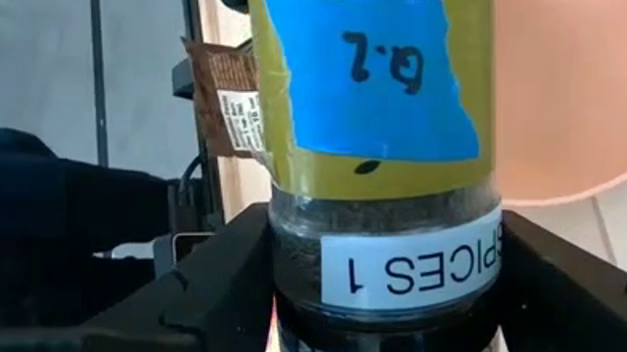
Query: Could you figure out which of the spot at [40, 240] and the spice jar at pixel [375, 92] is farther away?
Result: The spot at [40, 240]
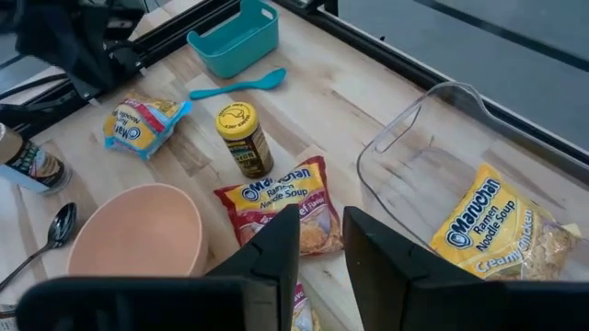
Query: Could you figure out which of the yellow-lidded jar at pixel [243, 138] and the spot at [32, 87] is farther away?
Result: The spot at [32, 87]
